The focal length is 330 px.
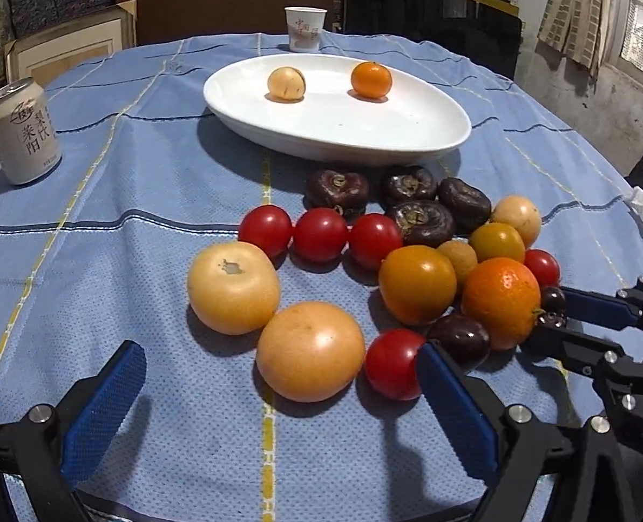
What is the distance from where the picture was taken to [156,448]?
0.106 m

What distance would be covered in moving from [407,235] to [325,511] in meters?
0.146

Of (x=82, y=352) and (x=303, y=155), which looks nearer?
(x=82, y=352)

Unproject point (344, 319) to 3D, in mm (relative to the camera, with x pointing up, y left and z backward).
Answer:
(-24, -10, -135)

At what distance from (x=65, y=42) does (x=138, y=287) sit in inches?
57.21

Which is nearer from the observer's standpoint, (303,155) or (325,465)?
(325,465)

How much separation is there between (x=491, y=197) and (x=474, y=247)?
10.8cm

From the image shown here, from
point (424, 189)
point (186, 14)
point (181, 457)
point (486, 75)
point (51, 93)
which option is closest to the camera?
point (181, 457)

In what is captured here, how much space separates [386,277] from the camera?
6.04 inches

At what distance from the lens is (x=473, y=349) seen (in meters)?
0.129

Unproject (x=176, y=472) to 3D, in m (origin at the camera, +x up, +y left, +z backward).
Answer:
(-0.084, 0.053, -0.102)

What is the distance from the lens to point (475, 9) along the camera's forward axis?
1.119 m

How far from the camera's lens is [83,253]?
167 millimetres

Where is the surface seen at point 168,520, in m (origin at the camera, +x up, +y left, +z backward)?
(-0.099, 0.053, -0.087)

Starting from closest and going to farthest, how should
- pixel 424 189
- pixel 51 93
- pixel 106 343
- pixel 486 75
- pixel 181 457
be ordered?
pixel 181 457
pixel 106 343
pixel 424 189
pixel 51 93
pixel 486 75

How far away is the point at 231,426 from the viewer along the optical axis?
120mm

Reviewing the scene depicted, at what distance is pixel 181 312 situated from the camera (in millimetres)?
151

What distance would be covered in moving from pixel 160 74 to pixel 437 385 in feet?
1.669

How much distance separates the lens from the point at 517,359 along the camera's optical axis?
0.154 m

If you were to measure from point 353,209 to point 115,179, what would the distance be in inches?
7.12

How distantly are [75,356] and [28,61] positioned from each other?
1560 millimetres

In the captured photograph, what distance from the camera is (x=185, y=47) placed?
506 mm

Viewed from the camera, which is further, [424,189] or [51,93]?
[51,93]
